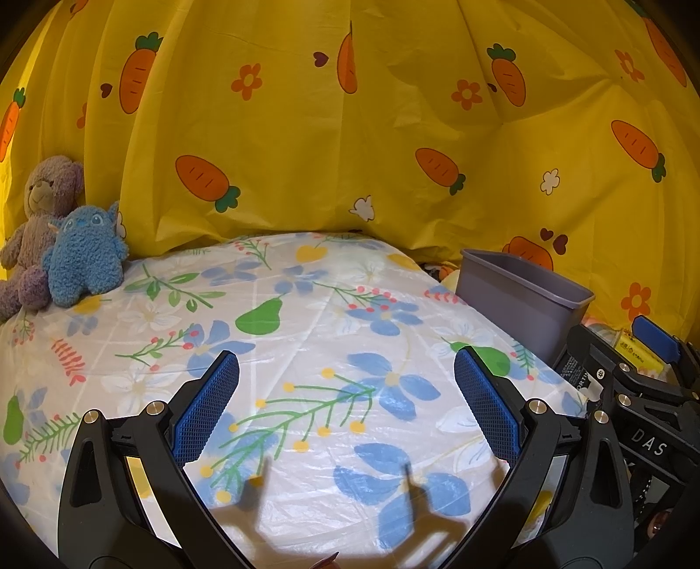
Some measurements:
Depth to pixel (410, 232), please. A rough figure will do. 66 cm
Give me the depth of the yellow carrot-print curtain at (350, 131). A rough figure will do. 44 cm
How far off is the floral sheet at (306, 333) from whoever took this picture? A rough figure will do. 32 cm
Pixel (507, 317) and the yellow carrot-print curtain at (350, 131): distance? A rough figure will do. 41 cm
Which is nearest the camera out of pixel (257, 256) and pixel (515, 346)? Pixel (515, 346)
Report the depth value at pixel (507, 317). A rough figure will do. 34 cm
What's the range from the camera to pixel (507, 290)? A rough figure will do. 34 cm
